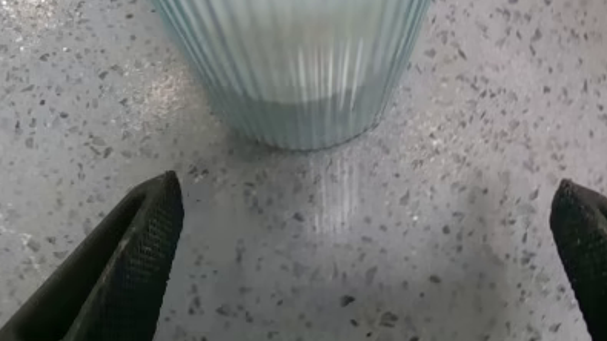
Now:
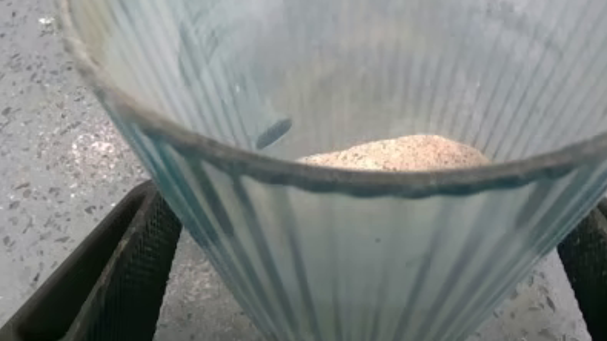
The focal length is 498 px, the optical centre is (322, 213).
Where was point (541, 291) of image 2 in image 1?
[454, 45]
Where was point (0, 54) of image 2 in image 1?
out of view
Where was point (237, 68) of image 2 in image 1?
out of view
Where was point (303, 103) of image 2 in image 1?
out of view
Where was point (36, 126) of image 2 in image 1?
out of view
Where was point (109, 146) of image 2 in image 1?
out of view
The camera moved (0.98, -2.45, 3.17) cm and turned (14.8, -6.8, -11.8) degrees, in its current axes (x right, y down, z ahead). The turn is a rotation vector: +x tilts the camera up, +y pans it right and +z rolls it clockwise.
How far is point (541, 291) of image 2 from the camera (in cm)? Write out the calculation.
Same point in image 1: (454, 45)
Lens distortion: small
Corrected for the turn = (454, 45) rotated by (-14.8, 6.8, 11.8) degrees = (531, 211)
Disparity in y = 211 − 291 = -80 px
Pixels from centre = 211 − 213 = -2 px
Depth = (focal length × move down − pixels from centre × move ahead) / disparity = (498 × (-2.45) − (-2) × 3.17) / (-80) = (-1220.1 − (-6.34)) / (-80) = -1213.76 / (-80) = 15.2 cm
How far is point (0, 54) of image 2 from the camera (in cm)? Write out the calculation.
Same point in image 1: out of view, so can't triangulate
Estimated depth ≈ 22.3 cm
